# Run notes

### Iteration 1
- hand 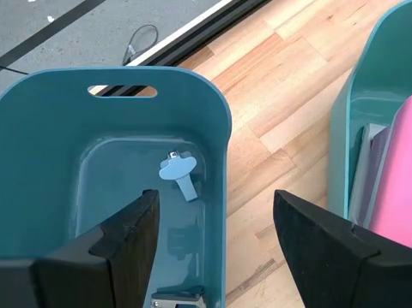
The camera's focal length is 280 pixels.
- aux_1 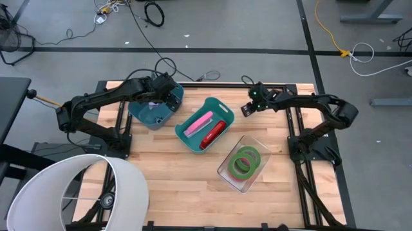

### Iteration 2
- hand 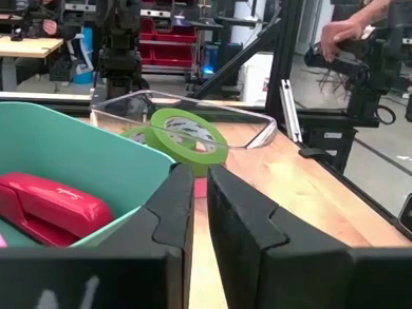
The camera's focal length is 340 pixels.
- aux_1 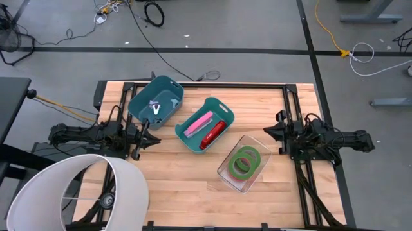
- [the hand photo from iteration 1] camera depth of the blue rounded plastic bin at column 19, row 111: 226 millimetres.
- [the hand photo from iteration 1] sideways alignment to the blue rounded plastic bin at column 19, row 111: 153 millimetres left.
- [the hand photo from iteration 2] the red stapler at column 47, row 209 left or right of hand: Left.
